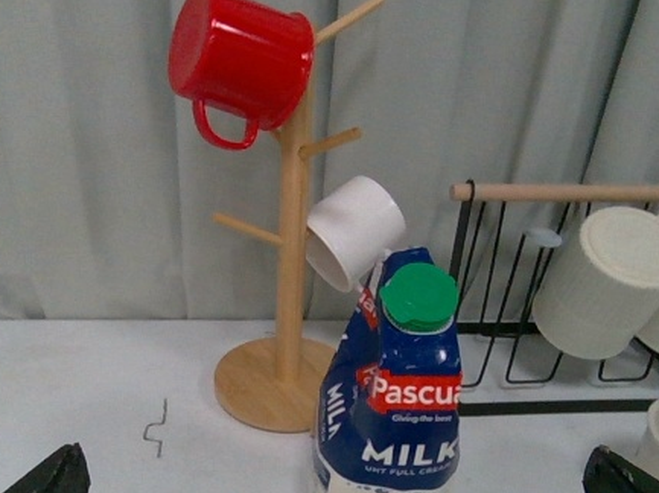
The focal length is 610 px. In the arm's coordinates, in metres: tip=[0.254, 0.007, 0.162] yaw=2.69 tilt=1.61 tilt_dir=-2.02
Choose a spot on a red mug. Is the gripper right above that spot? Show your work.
Red mug: at (241, 55)
Spot straight below the gripper: below the picture
Gap right in the picture ≈ -0.026 m
Gap up in the picture ≈ 0.305 m
Picture right, in the arm's axes = (cos(yaw), sin(yaw)) = (cos(2.69), sin(2.69)) = (-0.900, 0.436)
Picture up, in the arm's axes = (-sin(yaw), cos(yaw)) = (-0.436, -0.900)
Move = gap right × picture right + gap up × picture up = -0.026 × (-0.900, 0.436) + 0.305 × (-0.436, -0.900) = (-0.110, -0.286) m
Goal = tip + move = (0.254, 0.007) + (-0.110, -0.286) = (0.144, -0.279) m
Distance to move = √((-0.110)² + (-0.286)²) = 0.306 m
Lined up (within 0.02 m)? 0.306 ≥ 0.02, so no
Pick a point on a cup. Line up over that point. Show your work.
Cup: at (355, 222)
Spot straight below the gripper: below the picture
Gap right in the picture ≈ 0.060 m
Gap up in the picture ≈ 0.364 m
Picture right, in the arm's axes = (cos(yaw), sin(yaw)) = (cos(2.69), sin(2.69)) = (-0.900, 0.436)
Picture up, in the arm's axes = (-sin(yaw), cos(yaw)) = (-0.436, -0.900)
Move = gap right × picture right + gap up × picture up = 0.060 × (-0.900, 0.436) + 0.364 × (-0.436, -0.900) = (-0.213, -0.301) m
Goal = tip + move = (0.254, 0.007) + (-0.213, -0.301) = (0.041, -0.294) m
Distance to move = √((-0.213)² + (-0.301)²) = 0.369 m
Lined up already (within 0.02 m)? 0.369 ≥ 0.02, so no
